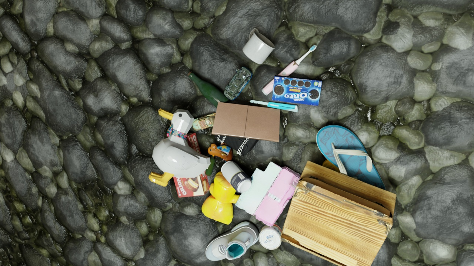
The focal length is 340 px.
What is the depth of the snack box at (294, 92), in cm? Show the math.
Edges: (273, 88), (320, 93)
Physical size across the view ≈ 15.1 cm
Size in pixels = √((320 − 273)² + (93 − 88)²) = 47 px
Depth = focal length × physical size ÷ size in pixels = 340 × 15.1 ÷ 47 = 109.2 cm
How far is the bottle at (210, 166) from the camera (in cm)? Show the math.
Edges: (213, 156), (207, 175)
Physical size across the view ≈ 7.6 cm
Size in pixels = √((213 − 207)² + (175 − 156)²) = 20 px
Depth = focal length × physical size ÷ size in pixels = 340 × 7.6 ÷ 20 = 129.2 cm
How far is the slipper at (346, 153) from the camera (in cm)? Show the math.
Edges: (321, 127), (384, 189)
Physical size across the view ≈ 27.4 cm
Size in pixels = √((384 − 321)² + (189 − 127)²) = 88 px
Depth = focal length × physical size ÷ size in pixels = 340 × 27.4 ÷ 88 = 105.9 cm
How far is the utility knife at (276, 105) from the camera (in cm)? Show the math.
Edges: (249, 101), (297, 109)
Physical size across the view ≈ 16.4 cm
Size in pixels = √((297 − 249)² + (109 − 101)²) = 49 px
Depth = focal length × physical size ÷ size in pixels = 340 × 16.4 ÷ 49 = 113.8 cm
